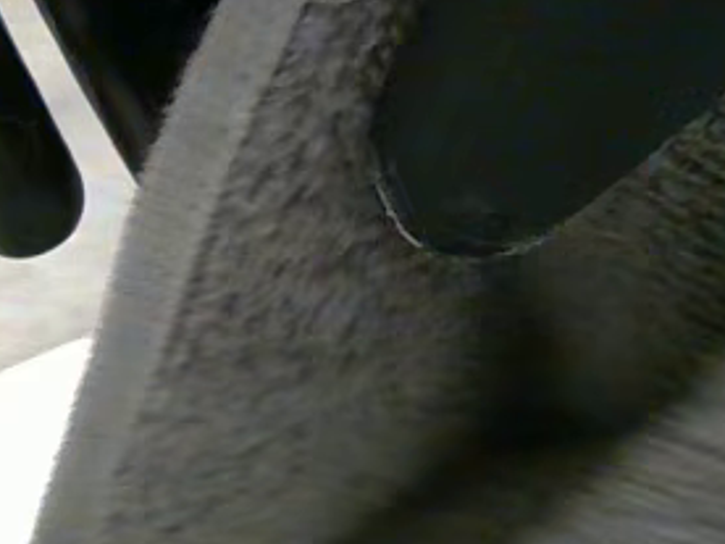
Operator: Estimate depth: the spot at pixel (111, 40).
A. 102 cm
B. 26 cm
C. 51 cm
D. 13 cm
Robot: D
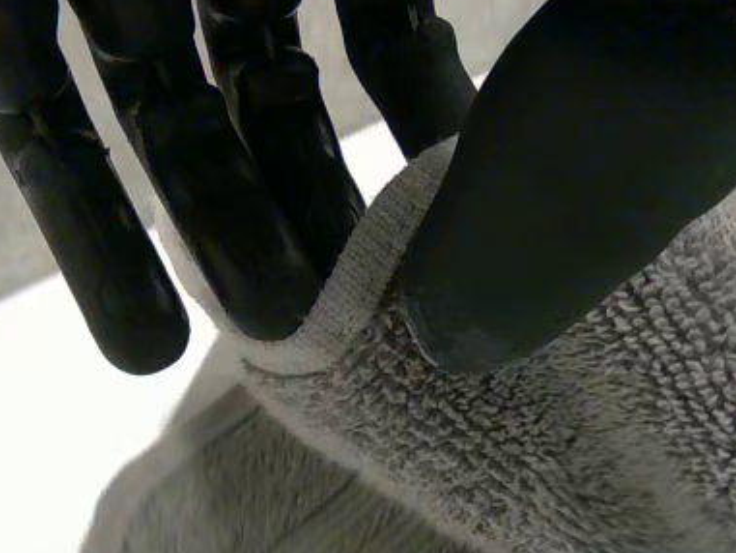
Operator: Estimate depth: the spot at pixel (95, 432).
A. 74 cm
B. 38 cm
Robot: B
